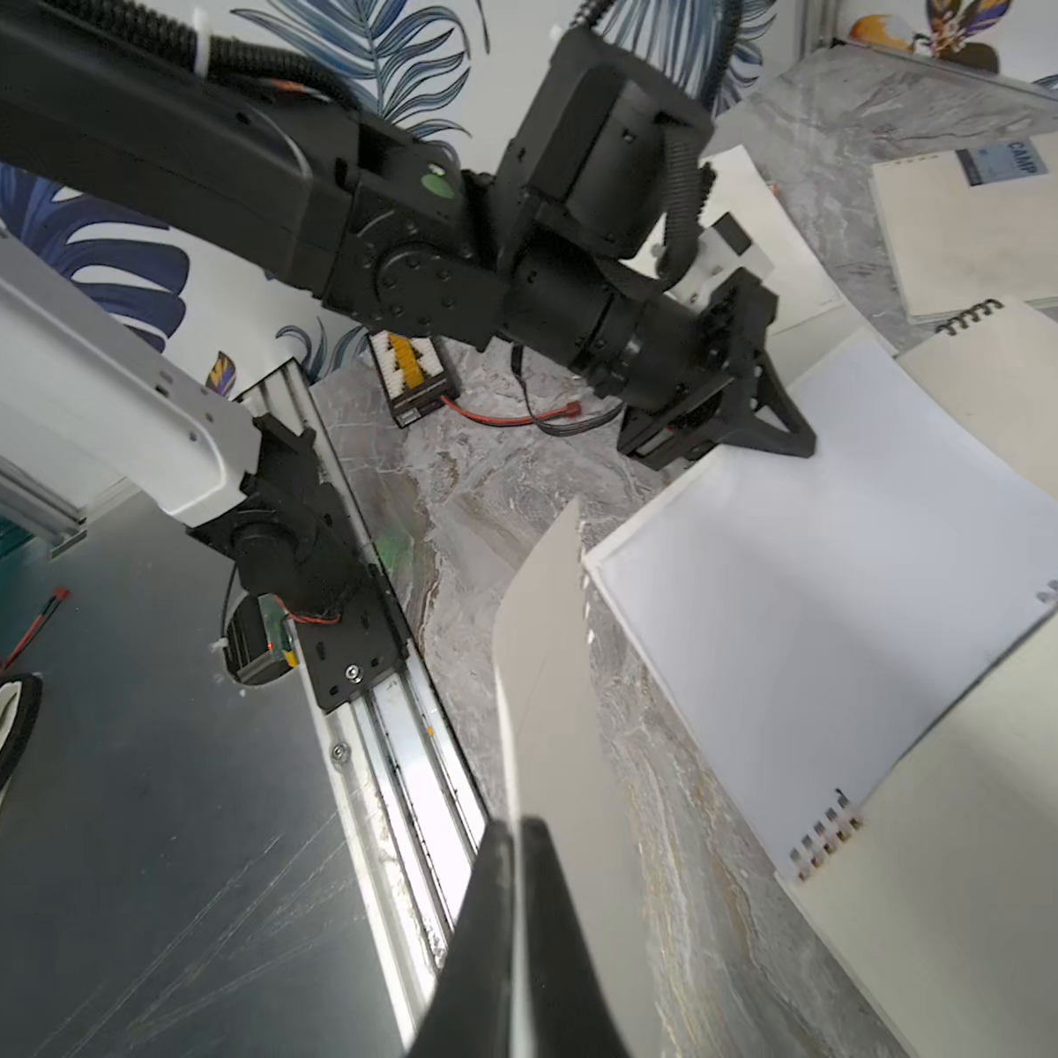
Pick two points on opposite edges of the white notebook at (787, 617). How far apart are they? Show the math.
Real size ~ 27.2 cm
Edges: (688, 726), (962, 428)
Apparent size = sqrt((962 - 688)**2 + (726 - 428)**2) = 405 px
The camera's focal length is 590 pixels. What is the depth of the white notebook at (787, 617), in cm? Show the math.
Depth = focal length * real size / apparent size = 590 * 27.2 / 405 = 39.6 cm
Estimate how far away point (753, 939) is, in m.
0.30
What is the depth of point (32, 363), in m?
0.26
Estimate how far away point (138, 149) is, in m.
0.20
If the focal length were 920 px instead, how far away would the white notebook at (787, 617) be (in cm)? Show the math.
Depth = focal length * real size / apparent size = 920 * 27.2 / 405 = 61.8 cm
